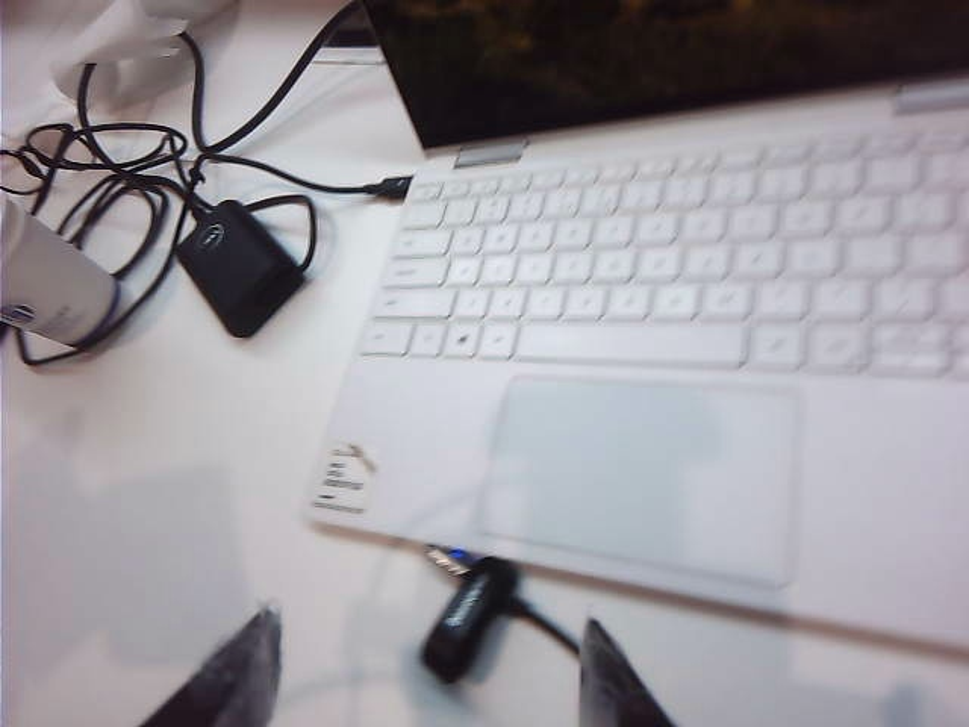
Along where the gripper points, the separation between its tips and the tiny black charger plug located at (486, 591) is 4.3 inches.
